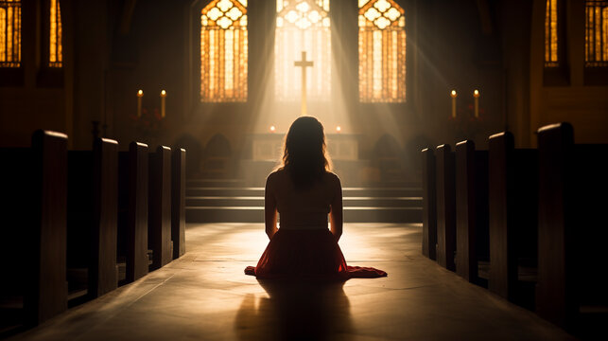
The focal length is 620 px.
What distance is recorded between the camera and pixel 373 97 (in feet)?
45.4

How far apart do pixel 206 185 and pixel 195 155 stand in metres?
2.46

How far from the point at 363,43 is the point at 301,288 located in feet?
35.4

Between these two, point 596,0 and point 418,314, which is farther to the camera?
point 596,0

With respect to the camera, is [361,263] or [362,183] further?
[362,183]

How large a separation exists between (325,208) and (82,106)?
10106mm

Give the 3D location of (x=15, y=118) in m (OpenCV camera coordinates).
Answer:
(-6.09, -1.09, 13.05)

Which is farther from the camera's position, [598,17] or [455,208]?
[598,17]

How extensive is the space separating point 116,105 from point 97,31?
1.63 m

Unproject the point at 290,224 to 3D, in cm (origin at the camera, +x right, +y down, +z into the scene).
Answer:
(-8, 34, 394)

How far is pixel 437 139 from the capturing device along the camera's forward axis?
13.6 metres

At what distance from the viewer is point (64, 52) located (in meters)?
12.7

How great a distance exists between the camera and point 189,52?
13.7m

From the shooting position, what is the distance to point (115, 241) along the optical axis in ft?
12.6

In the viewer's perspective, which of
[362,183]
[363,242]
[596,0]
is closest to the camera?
[363,242]

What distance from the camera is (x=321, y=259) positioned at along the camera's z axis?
3969 mm

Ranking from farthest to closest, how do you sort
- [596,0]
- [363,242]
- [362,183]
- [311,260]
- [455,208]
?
1. [596,0]
2. [362,183]
3. [363,242]
4. [455,208]
5. [311,260]

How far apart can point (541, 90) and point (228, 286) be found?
10531 millimetres

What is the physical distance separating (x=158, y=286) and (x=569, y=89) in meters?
11.2

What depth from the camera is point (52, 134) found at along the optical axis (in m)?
2.94

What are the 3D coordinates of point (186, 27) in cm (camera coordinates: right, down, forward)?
(-260, -316, 1372)

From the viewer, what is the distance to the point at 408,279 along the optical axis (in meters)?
4.07

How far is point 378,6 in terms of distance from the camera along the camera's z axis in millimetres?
13898
